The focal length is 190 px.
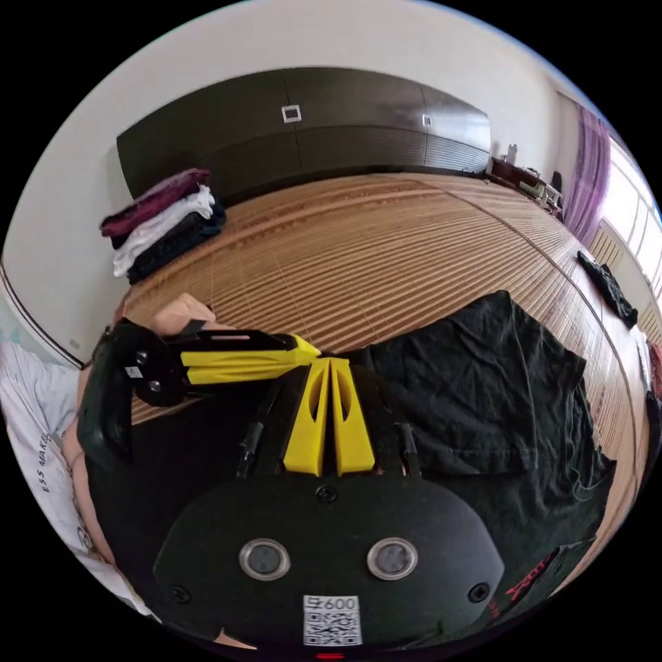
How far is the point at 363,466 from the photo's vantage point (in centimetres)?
5.6

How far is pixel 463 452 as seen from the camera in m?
0.150

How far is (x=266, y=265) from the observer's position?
0.347 meters

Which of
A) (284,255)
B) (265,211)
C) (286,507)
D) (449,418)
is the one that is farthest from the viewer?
(265,211)

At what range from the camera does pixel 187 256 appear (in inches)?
17.38

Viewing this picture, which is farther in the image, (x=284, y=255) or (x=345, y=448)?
(x=284, y=255)

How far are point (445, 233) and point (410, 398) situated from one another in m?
0.390

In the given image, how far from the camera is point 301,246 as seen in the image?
1.207ft

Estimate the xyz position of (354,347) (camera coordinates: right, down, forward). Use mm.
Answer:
(33, 11, 238)

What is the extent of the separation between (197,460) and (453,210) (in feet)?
2.565

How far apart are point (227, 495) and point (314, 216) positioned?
0.535m

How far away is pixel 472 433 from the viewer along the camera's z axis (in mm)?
158

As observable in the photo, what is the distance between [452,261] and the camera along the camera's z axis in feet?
1.003

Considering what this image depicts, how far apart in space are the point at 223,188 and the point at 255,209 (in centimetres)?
37.5

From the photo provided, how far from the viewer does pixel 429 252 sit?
324mm

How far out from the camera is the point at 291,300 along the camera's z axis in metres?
0.291

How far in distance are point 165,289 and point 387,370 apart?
0.516 meters

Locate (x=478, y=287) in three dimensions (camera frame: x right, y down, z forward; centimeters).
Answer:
(26.0, -8.8, 26.8)

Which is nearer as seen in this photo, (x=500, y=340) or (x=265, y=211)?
(x=500, y=340)

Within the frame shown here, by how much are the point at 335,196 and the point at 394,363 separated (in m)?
0.576

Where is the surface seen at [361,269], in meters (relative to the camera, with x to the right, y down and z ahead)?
(0.057, -0.116, 0.311)

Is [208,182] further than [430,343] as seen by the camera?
Yes

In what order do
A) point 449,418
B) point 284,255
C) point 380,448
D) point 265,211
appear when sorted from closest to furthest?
point 380,448
point 449,418
point 284,255
point 265,211
